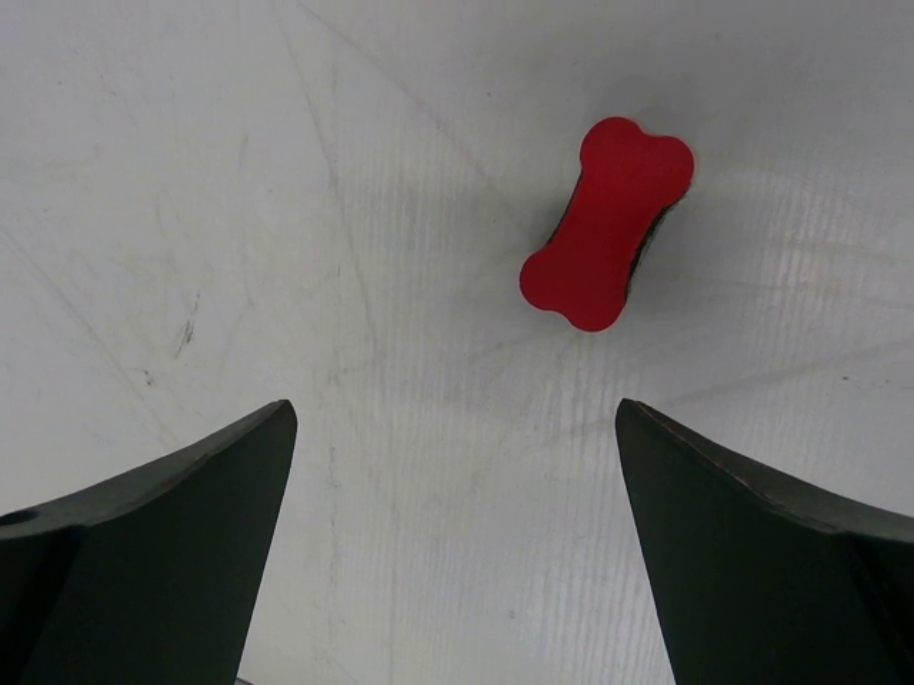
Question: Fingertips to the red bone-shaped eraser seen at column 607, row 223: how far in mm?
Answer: 93 mm

